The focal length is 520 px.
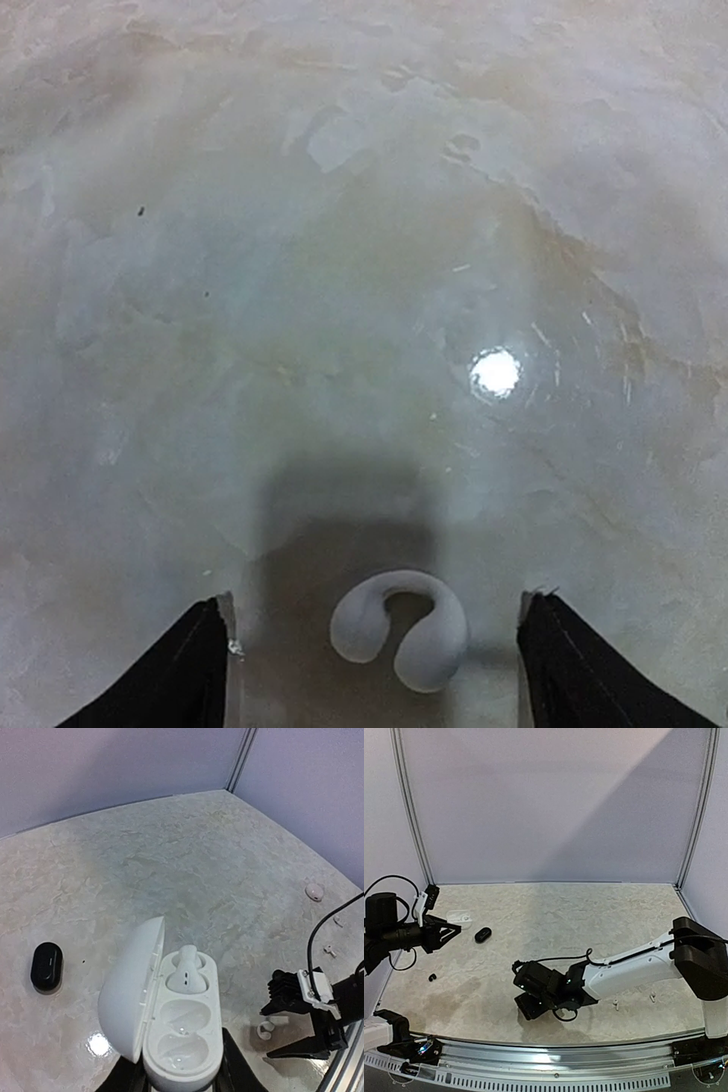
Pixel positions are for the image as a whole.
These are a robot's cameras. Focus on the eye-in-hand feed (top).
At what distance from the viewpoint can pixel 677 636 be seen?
9.1 centimetres

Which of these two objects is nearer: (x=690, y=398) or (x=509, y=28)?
(x=690, y=398)

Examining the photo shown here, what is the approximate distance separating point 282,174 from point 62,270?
0.217 ft

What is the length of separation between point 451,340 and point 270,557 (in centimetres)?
6.0

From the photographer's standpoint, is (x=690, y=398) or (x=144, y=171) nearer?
(x=690, y=398)

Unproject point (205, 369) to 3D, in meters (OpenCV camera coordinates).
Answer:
(-0.036, 0.001, 0.114)

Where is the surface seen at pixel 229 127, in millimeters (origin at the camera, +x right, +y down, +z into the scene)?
(-36, -63, 126)

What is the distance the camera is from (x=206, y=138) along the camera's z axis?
0.126 m

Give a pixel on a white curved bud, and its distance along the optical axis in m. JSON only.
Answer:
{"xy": [433, 651], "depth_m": 0.097}

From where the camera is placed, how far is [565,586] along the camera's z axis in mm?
97

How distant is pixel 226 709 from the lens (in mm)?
99

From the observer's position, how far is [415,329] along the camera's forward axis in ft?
0.361

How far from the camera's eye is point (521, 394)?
0.345 feet

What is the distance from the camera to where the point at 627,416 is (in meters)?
0.101

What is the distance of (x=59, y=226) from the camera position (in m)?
0.127

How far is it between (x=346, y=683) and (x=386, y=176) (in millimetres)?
116

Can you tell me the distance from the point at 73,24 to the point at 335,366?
6.72 inches

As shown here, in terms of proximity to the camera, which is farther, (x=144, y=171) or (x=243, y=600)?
(x=144, y=171)
